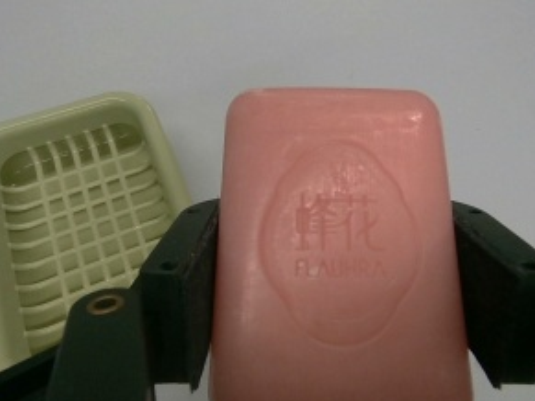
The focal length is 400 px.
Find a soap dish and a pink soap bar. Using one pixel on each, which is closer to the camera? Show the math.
Soap dish: pixel (74, 190), depth ≈ 18.3 cm
Pink soap bar: pixel (339, 348), depth ≈ 7.1 cm
Depths: 7.1 < 18.3
Closer to the camera: pink soap bar
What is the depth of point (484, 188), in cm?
21.6
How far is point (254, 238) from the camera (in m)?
0.08
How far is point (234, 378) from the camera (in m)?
0.07
